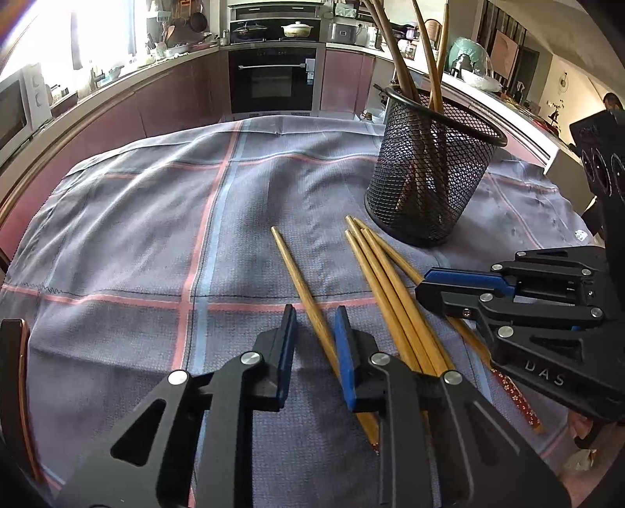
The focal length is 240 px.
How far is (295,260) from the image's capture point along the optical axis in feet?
0.50

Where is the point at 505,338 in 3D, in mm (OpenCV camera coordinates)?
(75, 34, 68)

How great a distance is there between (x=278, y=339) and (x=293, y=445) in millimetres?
56

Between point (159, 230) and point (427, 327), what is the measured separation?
19.5cm

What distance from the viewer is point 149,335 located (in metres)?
0.11

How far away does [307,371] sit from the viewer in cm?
11.1

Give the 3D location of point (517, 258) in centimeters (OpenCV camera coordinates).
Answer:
(13.4, 0.4, 11.7)

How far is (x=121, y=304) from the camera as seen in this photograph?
0.374 ft

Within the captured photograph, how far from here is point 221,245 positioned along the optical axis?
0.15 m

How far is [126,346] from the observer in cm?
9.9

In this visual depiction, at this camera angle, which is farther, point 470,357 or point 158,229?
point 158,229

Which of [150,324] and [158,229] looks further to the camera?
[158,229]

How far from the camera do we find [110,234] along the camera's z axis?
14.8 centimetres

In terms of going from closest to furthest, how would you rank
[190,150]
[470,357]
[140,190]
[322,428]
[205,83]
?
[322,428] → [470,357] → [140,190] → [190,150] → [205,83]

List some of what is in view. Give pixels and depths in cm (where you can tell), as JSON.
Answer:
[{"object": "oven", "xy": [274, 82], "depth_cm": 172.2}, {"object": "person", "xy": [609, 102]}, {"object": "black mesh cup", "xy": [426, 180]}, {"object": "grey cloth", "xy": [156, 235], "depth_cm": 15.4}]

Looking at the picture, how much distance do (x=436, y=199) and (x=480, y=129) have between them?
7.9 cm

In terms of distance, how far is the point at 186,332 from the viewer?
0.11 metres

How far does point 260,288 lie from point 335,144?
0.19 m
